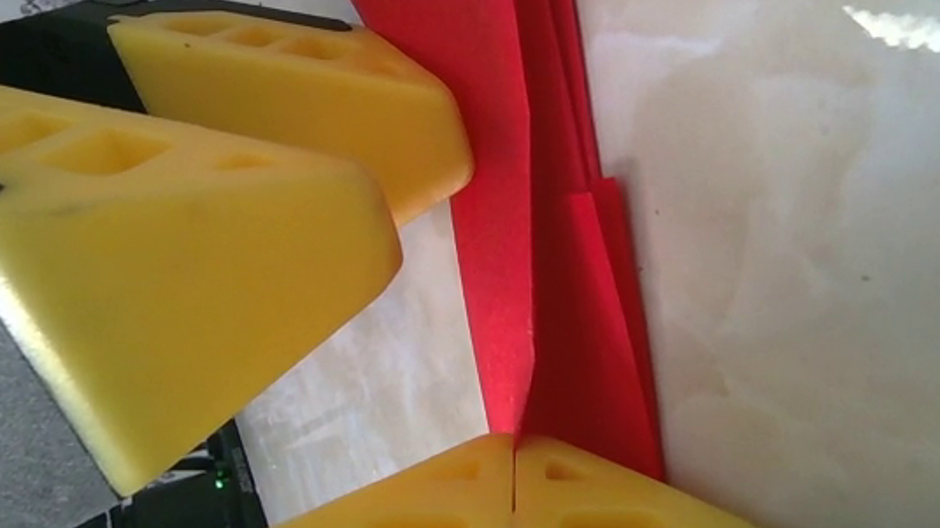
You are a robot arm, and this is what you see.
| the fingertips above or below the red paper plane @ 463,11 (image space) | below |
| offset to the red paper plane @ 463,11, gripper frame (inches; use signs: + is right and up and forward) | (-0.3, +2.2, +1.1) |
